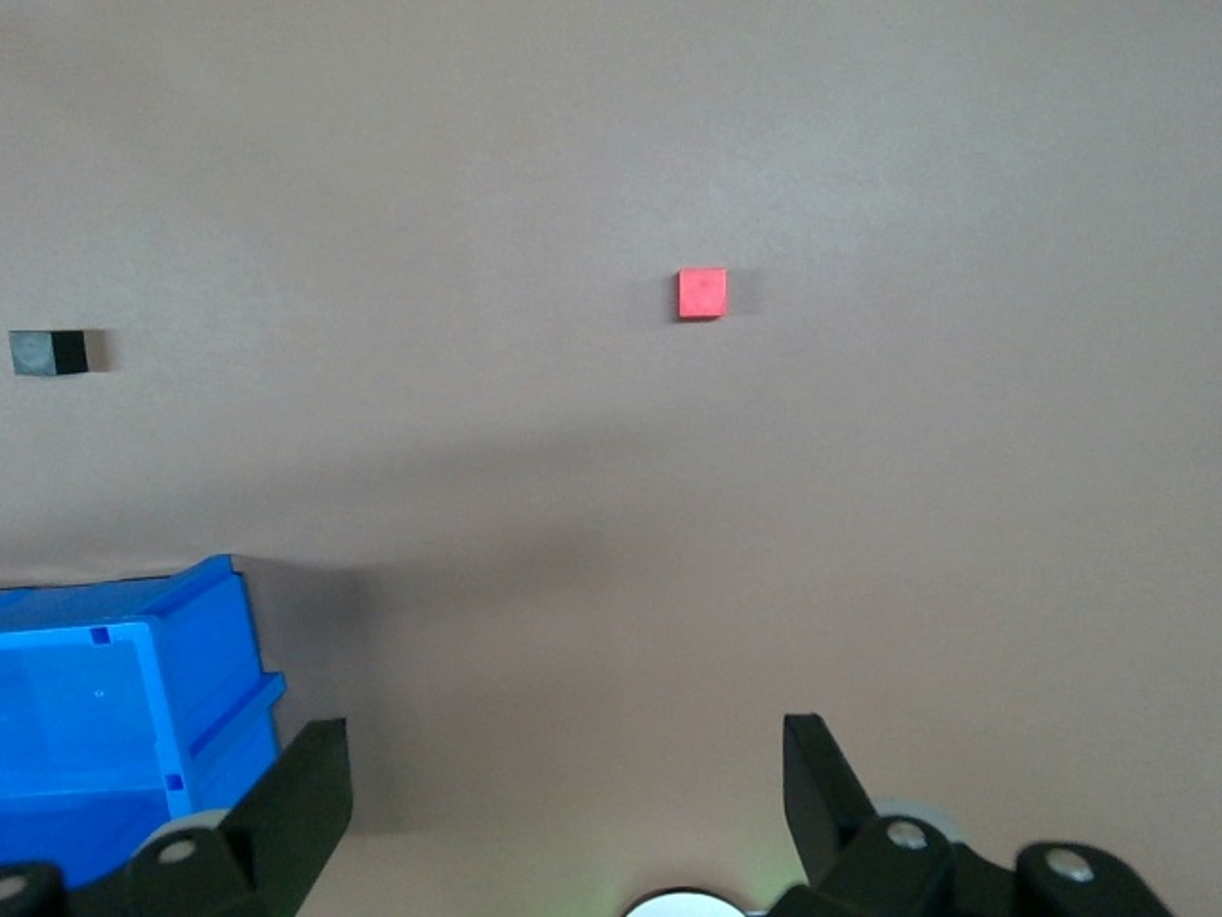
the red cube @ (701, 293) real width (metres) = 0.040
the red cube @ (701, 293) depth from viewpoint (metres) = 0.552
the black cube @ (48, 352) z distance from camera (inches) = 23.5
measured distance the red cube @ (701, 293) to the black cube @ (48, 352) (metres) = 0.530
